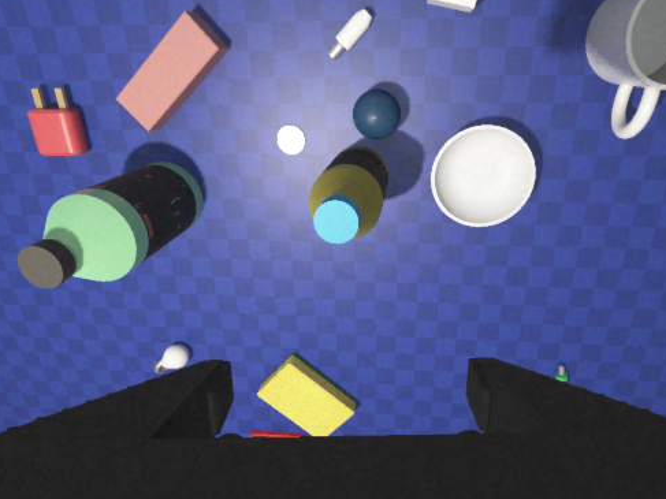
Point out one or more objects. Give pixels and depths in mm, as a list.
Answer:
- coin (290, 140): 426 mm
- bowl (483, 175): 406 mm
- ball (376, 114): 369 mm
- plug (350, 33): 374 mm
- bottle (349, 194): 318 mm

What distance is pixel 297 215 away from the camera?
0.45 metres

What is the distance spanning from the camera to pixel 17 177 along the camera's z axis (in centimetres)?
48.9

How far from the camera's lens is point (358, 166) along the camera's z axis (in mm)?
347

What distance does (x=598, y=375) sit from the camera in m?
0.46

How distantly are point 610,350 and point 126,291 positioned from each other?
0.52m

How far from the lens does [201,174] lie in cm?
45.5

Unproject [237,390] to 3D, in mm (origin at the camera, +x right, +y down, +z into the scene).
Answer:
(-112, 167, 548)

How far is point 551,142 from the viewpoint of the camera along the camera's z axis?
390mm

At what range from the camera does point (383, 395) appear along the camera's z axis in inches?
20.39

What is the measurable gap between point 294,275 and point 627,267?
1.059ft

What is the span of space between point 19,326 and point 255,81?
0.41m

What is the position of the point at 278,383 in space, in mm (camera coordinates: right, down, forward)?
(-59, 147, 504)

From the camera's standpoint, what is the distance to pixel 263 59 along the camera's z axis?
0.41m

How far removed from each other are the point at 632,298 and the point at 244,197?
1.278 feet
